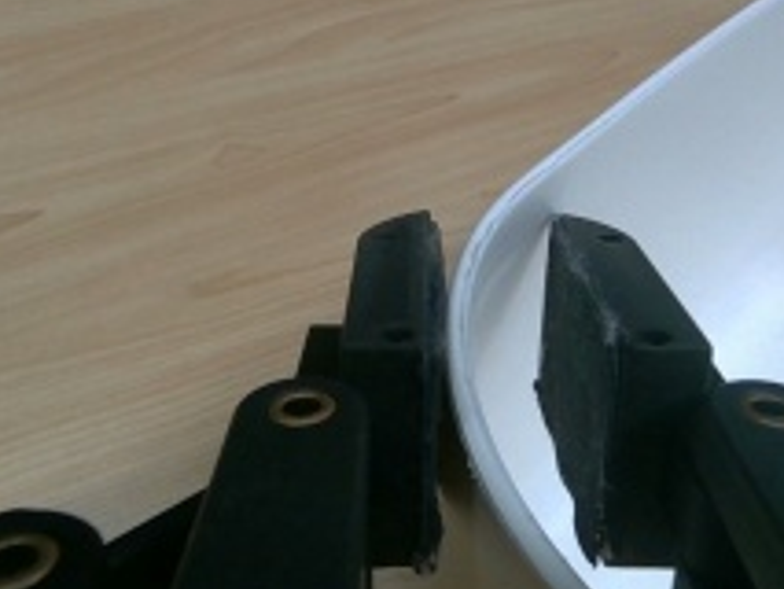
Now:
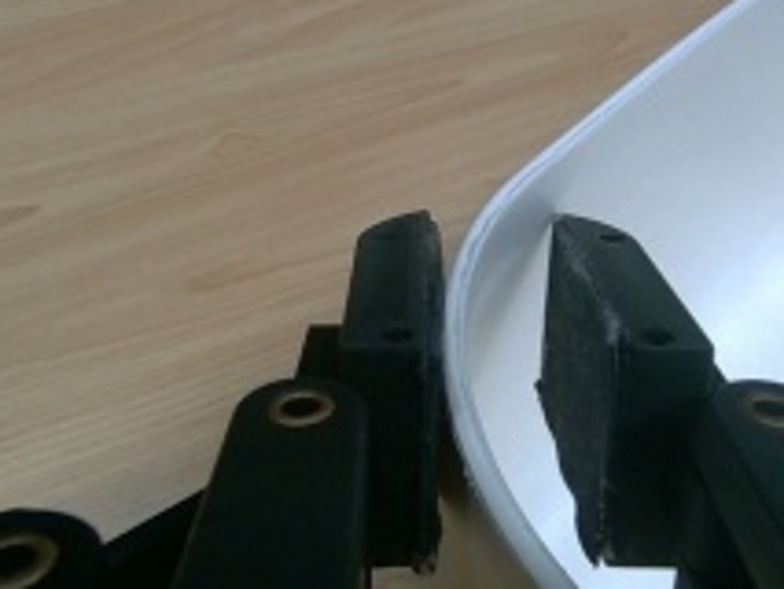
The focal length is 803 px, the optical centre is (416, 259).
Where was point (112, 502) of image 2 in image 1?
[115, 503]
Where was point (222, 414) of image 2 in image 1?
[224, 415]
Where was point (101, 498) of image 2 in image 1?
[104, 499]
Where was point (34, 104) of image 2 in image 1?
[36, 112]
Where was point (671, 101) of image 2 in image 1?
[673, 110]
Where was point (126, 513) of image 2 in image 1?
[129, 514]
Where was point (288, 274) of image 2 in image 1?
[290, 280]
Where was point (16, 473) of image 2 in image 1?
[20, 473]
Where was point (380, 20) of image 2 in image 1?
[378, 35]
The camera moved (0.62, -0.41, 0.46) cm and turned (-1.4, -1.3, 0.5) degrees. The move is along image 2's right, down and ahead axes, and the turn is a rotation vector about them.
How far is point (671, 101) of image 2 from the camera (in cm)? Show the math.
Match in image 1: (673, 110)
Lens distortion: small
Corrected for the turn = (673, 110) rotated by (1.4, 1.3, -0.5) degrees = (693, 86)
Disparity in x = 693 - 671 = 22 px
Pixels from centre = 693 - 416 = 277 px
Depth = (focal length * move right - pixels from centre * move ahead) / disparity = (803 * 0.62 - 277 * 0.46) / 22 = (497.86 - 127.42) / 22 = 370.44 / 22 = 16.8 cm
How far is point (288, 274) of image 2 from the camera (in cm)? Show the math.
Match in image 1: (290, 280)
Lens distortion: small
Corrected for the turn = (290, 280) rotated by (1.4, 1.3, -0.5) degrees = (309, 261)
Disparity in x = 309 - 288 = 21 px
Pixels from centre = 309 - 416 = -107 px
Depth = (focal length * move right - pixels from centre * move ahead) / disparity = (803 * 0.62 - (-107) * 0.46) / 21 = (497.86 - (-49.22)) / 21 = 547.08 / 21 = 26.1 cm
